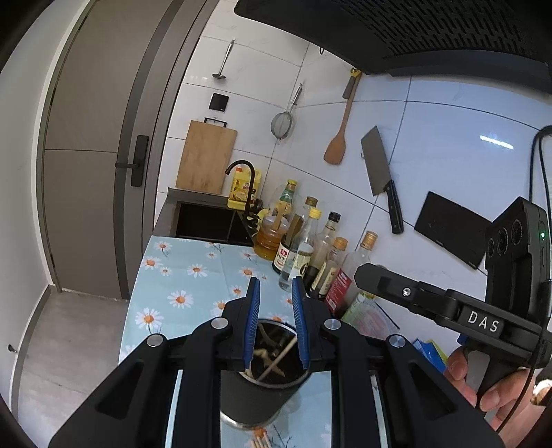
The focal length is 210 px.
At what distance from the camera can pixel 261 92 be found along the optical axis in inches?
38.50

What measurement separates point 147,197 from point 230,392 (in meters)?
1.14

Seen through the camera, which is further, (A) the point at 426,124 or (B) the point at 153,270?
(B) the point at 153,270

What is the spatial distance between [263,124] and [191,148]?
0.41 meters

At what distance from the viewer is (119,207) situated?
98.4 cm

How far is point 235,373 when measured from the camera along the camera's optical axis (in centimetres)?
17.8

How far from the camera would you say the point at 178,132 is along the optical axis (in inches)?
36.83

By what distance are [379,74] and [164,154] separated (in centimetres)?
104.1

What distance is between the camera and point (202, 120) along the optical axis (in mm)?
949

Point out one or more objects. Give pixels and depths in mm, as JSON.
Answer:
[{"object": "dark sink", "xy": [210, 220], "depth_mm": 1115}, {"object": "black cylindrical holder", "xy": [251, 396], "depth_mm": 177}, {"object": "daisy-print tablecloth", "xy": [193, 275], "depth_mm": 540}, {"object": "cleaver", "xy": [379, 165], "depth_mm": 481}]

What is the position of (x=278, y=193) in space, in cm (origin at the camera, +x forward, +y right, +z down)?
(101.8, 0.5, -18.1)

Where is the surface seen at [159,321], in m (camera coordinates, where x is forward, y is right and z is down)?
(0.363, -0.243, 0.186)

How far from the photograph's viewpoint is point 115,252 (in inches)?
42.28

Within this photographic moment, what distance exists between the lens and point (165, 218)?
0.81 metres

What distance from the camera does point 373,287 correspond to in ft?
0.44

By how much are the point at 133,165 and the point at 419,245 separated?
124.6 cm

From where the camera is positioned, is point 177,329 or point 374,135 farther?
point 374,135

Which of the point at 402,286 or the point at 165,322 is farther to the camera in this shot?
the point at 165,322
